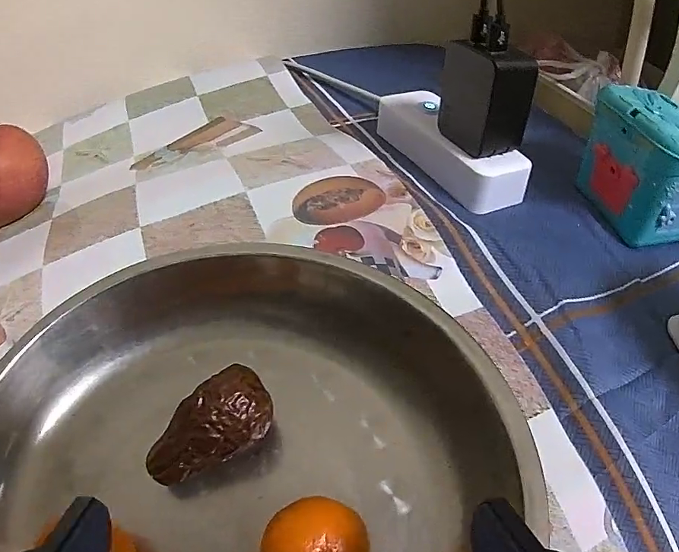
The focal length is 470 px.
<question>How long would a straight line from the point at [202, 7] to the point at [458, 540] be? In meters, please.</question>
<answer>0.48 meters</answer>
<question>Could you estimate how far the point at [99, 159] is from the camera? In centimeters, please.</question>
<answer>About 35 centimeters from the camera.</answer>
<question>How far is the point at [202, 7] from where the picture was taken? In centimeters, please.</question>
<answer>I'd say 40 centimeters.</answer>
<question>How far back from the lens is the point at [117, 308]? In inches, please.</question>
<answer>That's 8 inches.</answer>
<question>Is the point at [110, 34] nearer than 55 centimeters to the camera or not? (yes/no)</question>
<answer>Yes</answer>
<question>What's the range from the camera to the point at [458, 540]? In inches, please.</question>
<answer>Somewhere near 6 inches.</answer>
